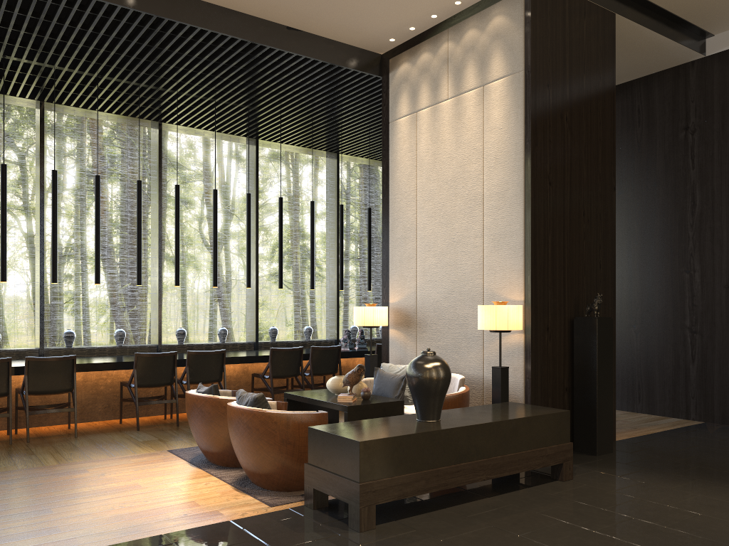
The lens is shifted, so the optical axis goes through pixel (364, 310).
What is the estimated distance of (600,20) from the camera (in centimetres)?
601

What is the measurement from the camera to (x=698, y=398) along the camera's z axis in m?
7.26

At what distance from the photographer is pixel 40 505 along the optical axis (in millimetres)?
4094

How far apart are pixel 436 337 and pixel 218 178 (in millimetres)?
18495

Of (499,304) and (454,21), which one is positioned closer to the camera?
(499,304)

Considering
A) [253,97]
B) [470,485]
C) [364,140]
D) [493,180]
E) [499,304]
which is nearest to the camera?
[470,485]

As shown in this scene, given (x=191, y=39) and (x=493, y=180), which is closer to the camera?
(x=493, y=180)

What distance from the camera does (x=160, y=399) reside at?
278 inches

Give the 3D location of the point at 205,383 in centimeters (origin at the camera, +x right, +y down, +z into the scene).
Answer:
(-184, 85, 728)

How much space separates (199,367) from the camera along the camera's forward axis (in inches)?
282

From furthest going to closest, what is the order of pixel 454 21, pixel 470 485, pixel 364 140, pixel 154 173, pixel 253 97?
pixel 364 140 → pixel 154 173 → pixel 253 97 → pixel 454 21 → pixel 470 485

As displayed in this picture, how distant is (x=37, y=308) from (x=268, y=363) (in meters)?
3.07

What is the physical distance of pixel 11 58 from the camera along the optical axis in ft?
21.8

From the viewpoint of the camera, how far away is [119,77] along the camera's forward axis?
25.6 ft

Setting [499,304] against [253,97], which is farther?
[253,97]

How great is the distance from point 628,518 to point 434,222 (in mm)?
3517

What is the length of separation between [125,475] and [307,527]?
75.8 inches

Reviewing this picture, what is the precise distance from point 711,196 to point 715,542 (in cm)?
494

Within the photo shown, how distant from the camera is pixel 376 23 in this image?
6.38m

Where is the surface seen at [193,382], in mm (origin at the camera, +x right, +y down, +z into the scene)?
(-1948, 819, 7172)

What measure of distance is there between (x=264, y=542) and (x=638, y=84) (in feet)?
23.7

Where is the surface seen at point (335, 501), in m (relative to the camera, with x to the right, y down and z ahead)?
(-0.19, 1.27, 4.17)

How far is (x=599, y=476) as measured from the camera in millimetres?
4799
